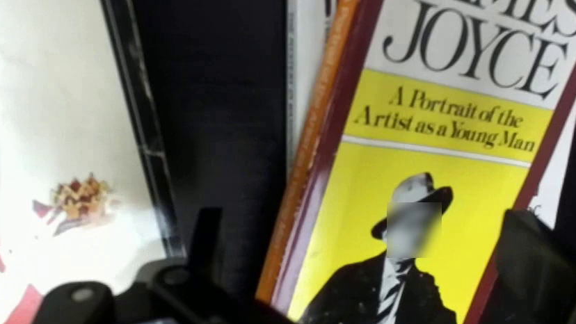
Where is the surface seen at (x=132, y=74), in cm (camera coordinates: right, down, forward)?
(-4.6, -2.6, 15.1)

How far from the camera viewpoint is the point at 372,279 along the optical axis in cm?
20.9

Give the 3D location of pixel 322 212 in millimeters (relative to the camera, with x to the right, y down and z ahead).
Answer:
(12, 18, 184)

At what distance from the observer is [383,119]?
0.178 metres

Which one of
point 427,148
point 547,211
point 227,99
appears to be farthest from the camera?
point 547,211

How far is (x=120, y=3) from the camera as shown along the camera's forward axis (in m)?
0.142

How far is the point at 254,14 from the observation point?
0.528 ft

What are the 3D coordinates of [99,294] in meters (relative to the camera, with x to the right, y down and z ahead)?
(-0.040, 0.028, 0.104)

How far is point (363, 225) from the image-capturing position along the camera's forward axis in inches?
7.69

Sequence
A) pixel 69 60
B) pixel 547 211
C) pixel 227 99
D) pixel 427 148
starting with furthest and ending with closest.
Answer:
pixel 547 211, pixel 427 148, pixel 227 99, pixel 69 60

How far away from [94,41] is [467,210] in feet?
0.516

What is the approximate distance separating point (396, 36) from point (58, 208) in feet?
0.394

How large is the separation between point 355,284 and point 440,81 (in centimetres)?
8.6

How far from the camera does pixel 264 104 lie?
0.570 feet

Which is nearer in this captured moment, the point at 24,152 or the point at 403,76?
the point at 24,152

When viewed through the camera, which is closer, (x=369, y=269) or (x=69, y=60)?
(x=69, y=60)

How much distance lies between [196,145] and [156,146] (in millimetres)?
13

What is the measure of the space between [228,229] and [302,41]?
0.072 metres

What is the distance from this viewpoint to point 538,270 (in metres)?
0.139

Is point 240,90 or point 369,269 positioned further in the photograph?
point 369,269

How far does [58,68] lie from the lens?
0.464ft

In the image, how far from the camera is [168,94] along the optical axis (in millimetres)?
158

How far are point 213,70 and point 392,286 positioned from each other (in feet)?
0.391
